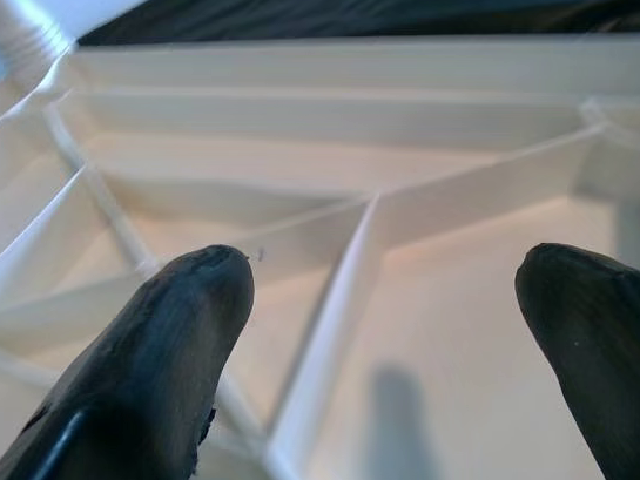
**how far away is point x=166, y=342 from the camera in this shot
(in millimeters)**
67 mm

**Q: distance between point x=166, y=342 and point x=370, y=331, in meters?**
0.110 m

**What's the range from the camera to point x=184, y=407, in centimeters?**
7.1 cm

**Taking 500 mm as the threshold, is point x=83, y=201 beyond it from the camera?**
no

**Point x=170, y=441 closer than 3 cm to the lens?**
no

